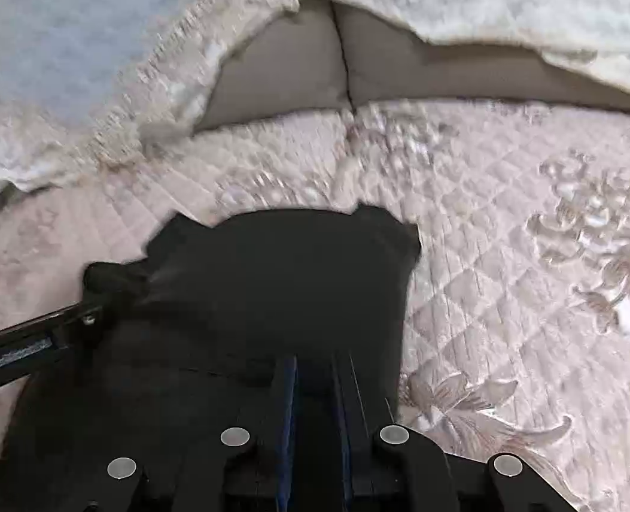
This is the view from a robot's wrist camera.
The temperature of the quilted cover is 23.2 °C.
- Between the seat at 582,259 and the point at 622,241, what's the distance?
- 4.5 centimetres
- How far is the point at 373,67 from me, looking through this camera?
- 40.7 centimetres
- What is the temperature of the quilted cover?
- The quilted cover is at 23.2 °C.
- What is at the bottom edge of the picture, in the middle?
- A black gripper
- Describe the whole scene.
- A dark, soft item that looks like folded cloth lies on a pale pink quilted cover with shiny floral embroidery. Behind it are grey-brown cushions partly draped with pale, lace-edged cloths. Black gripper parts with round grey dots reach in from the bottom, and another black part comes in from the left.
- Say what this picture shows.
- A black gripper is held over a dark piece of fabric lying on what looks like a sofa with a pale pink quilted cover.
